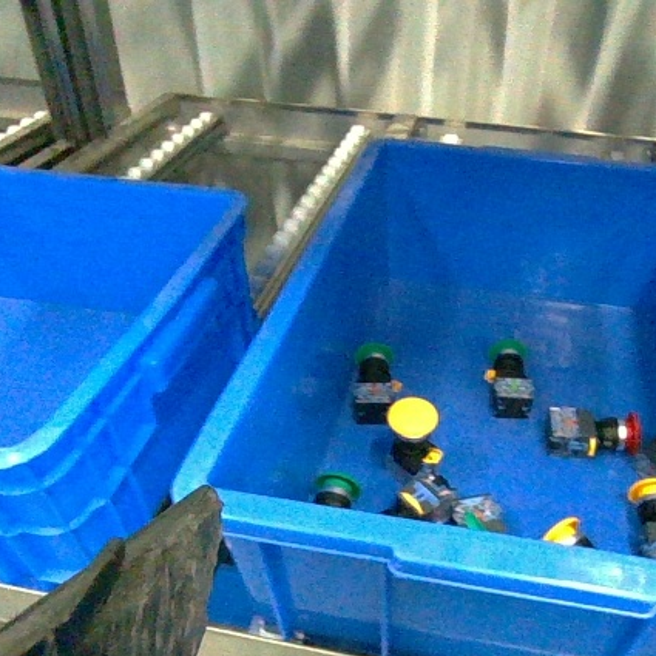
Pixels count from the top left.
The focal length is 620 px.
Operator: Robot, how far forward along the gripper's pointing direction is the source bin near 462,564 from your fingertips (mm)? Answer in JSON.
Robot: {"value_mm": 124}
Operator: Lateral offset direction of the yellow button near 411,419 relative to the TCP: left or right? Answer in JSON.
Robot: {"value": "left"}
Operator: In the camera on the hand, the source bin near 462,564 is how much up or down from the gripper center line (mm)? Answer in JSON. Count down as positive.
Robot: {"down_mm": 144}
Operator: How far in the gripper's pointing direction does the yellow button near 411,419 lie beyond the fingertips (mm)? Answer in JSON.
Robot: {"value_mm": 355}
